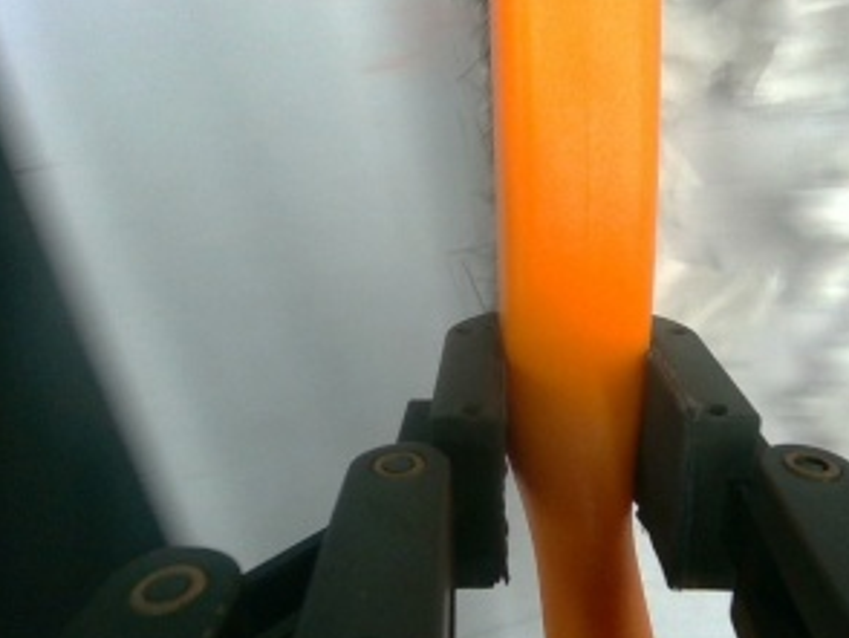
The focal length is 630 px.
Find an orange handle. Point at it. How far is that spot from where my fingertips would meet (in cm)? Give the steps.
Where the fingertips would meet: at (559, 368), depth ≈ 11.2 cm
Orange handle: at (576, 33), depth ≈ 7.8 cm
Forward = object depth - fingertip depth = 7.8 - 11.2 = -3.4 cm
Right of the fingertips ≈ -0.1 cm
Down from the fingertips ≈ -4.4 cm
Total distance = √(forward² + right² + down²) = √((-3.4)² + (-0.1)² + (-4.4)²) = 5.6 cm
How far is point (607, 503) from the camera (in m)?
0.09
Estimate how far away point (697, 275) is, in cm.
16.0
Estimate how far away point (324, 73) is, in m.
0.15
